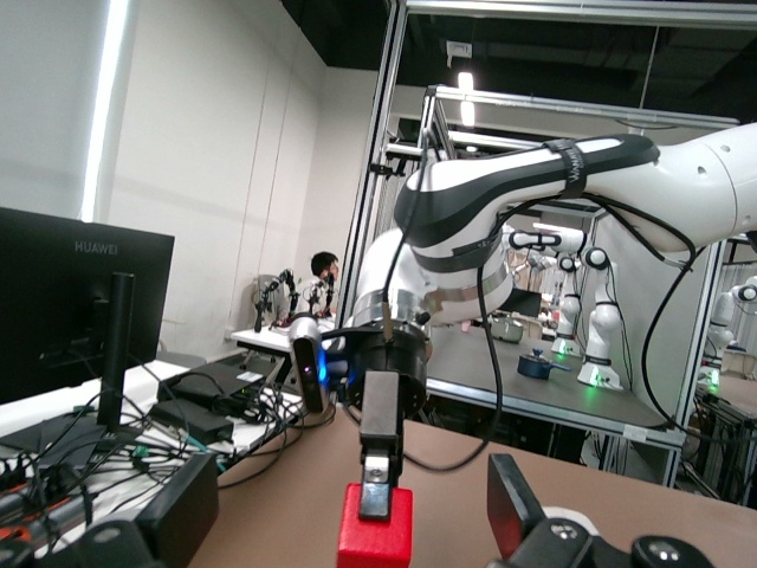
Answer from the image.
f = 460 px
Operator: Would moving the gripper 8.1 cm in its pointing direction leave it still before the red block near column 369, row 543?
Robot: yes
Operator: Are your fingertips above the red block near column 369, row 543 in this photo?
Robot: yes
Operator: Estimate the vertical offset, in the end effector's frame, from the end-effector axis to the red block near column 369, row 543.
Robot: down by 14.4 cm
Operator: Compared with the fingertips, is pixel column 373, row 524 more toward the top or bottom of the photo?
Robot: bottom
